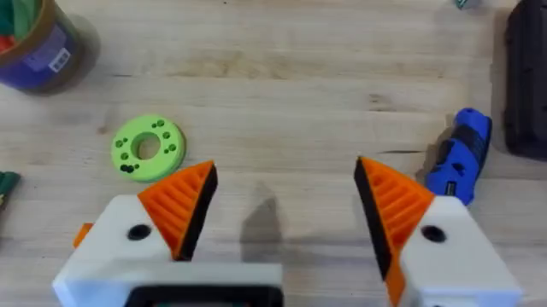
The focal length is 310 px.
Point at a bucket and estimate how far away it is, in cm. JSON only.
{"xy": [40, 60], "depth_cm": 38.7}
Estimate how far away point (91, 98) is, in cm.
44.2
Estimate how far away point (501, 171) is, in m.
0.410
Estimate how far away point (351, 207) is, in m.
0.397
